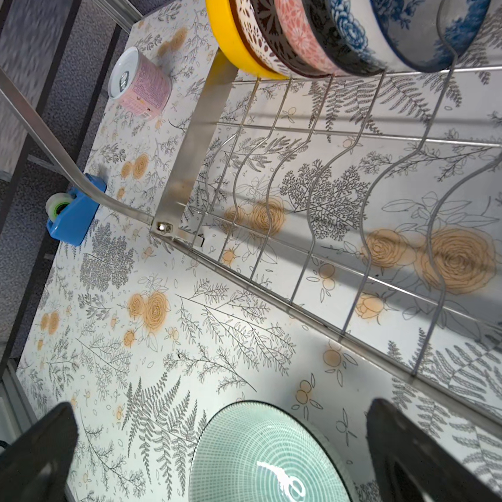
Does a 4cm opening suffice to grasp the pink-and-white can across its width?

No.

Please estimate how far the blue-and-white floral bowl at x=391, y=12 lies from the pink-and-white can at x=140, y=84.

32.2cm.

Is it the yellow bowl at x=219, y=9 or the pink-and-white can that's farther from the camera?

The pink-and-white can.

